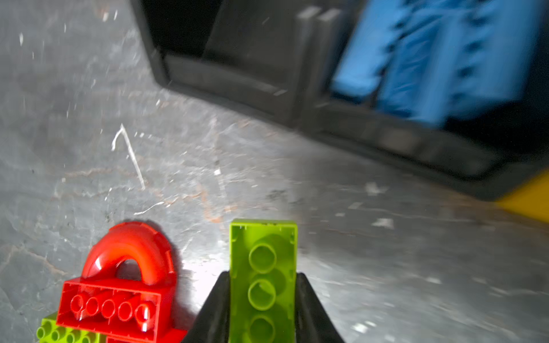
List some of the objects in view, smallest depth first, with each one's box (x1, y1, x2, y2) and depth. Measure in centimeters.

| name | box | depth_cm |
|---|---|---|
| blue toy brick | [378, 10, 468, 127] | 12.0 |
| blue toy brick | [331, 0, 412, 100] | 12.1 |
| red curved toy block | [57, 222, 186, 343] | 16.1 |
| red toy brick | [81, 222, 176, 285] | 16.6 |
| black plastic bin | [132, 0, 549, 201] | 16.9 |

